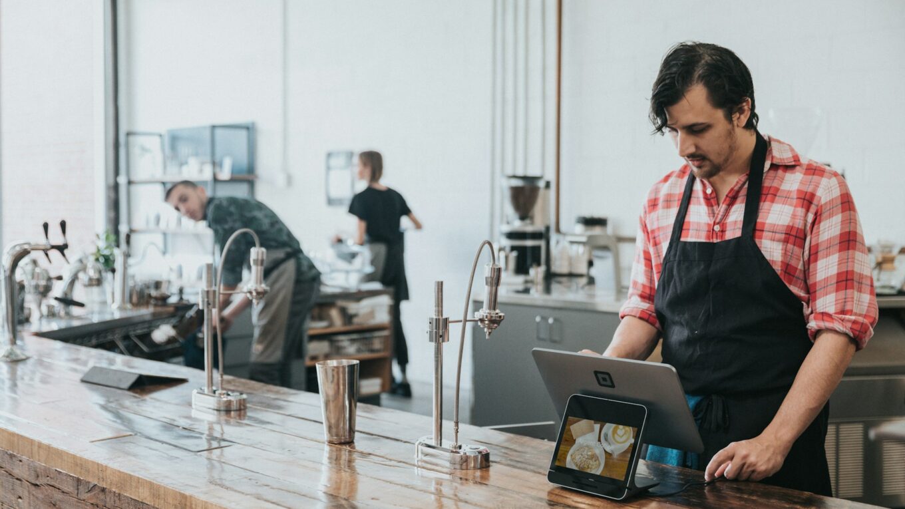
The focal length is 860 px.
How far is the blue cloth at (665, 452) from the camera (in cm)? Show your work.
Edges: (685, 395), (685, 467)
Physical size ~ 16.7 cm
Size in pixels = 467 - 395 = 72 px
Depth = focal length * physical size / size in pixels = 860 * 16.7 / 72 = 199.5 cm
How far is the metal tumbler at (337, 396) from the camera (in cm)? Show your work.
Edges: (337, 359), (337, 444)
Physical size ~ 19.3 cm
Size in pixels = 444 - 359 = 85 px
Depth = focal length * physical size / size in pixels = 860 * 19.3 / 85 = 195.3 cm
